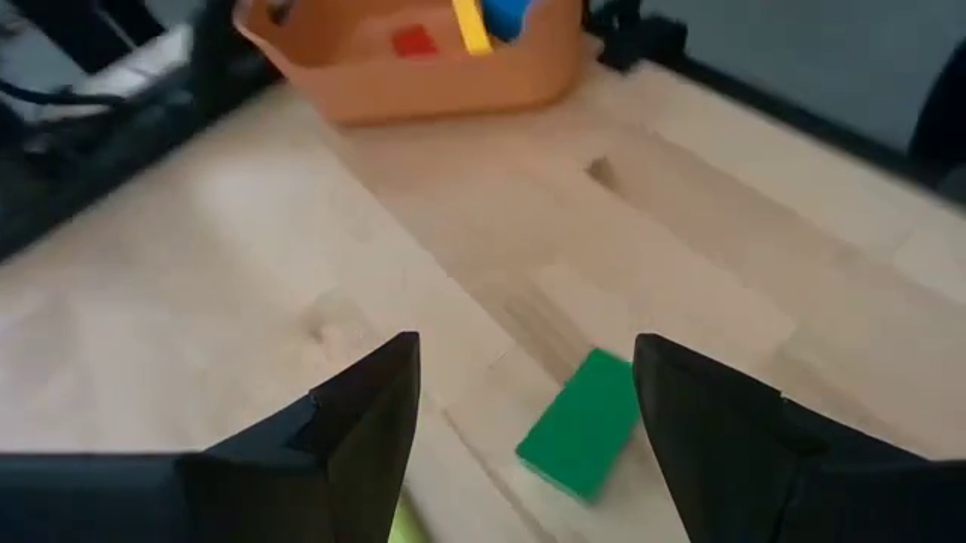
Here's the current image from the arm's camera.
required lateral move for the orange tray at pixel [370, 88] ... Left
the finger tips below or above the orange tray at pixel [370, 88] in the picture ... Below
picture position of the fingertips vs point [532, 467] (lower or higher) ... Higher
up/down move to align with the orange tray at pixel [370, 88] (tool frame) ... Up 62 millimetres
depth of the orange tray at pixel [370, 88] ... 297 millimetres
